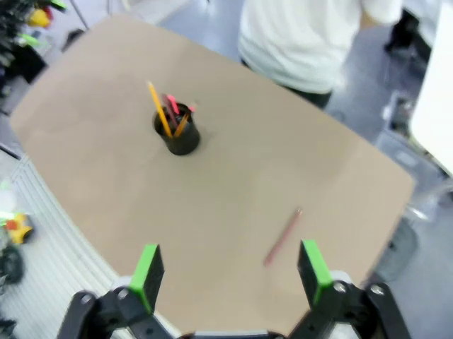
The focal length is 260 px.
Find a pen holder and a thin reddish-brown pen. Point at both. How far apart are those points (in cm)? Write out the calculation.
Pen holder: at (181, 145), depth ≈ 53.7 cm
Thin reddish-brown pen: at (293, 220), depth ≈ 51.4 cm
Offset across the image ≈ 28.2 cm
Depth offset = 53.7 - 51.4 = 2.3 cm
Straight-line distance = √(offset across the image² + depth offset²) = √(28.2² + 2.3²) = 28.3 cm
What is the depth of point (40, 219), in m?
0.712
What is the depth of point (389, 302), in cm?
7.7
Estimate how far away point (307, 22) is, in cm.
52.8
